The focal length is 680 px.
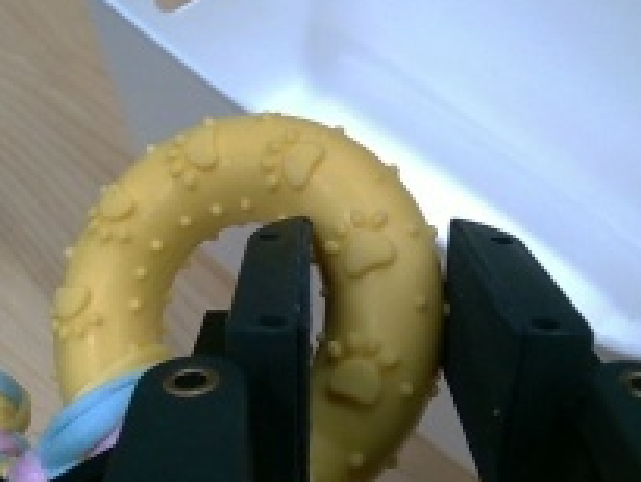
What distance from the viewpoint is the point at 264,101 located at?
0.395 meters

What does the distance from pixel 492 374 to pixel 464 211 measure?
0.284 meters

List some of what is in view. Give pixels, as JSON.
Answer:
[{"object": "yellow rubber ring toy", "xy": [376, 273]}]

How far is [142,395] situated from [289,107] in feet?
1.131

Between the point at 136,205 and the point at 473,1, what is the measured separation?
0.274 m

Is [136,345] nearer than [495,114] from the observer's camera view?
Yes

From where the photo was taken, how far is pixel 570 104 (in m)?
0.332

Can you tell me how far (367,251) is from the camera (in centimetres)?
9.8

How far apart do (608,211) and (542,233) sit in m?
0.034

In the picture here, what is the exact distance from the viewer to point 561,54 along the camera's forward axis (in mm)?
321

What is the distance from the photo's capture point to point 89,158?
37.8 cm

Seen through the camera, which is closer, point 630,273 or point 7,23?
point 630,273

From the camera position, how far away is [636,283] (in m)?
0.330

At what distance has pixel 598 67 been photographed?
12.26 inches

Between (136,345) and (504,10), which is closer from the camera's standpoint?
(136,345)

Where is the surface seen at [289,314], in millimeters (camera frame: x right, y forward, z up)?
(-4, 77, -8)

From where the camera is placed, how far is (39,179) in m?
0.369

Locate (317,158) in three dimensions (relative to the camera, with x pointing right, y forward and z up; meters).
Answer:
(0.000, 0.108, 0.013)
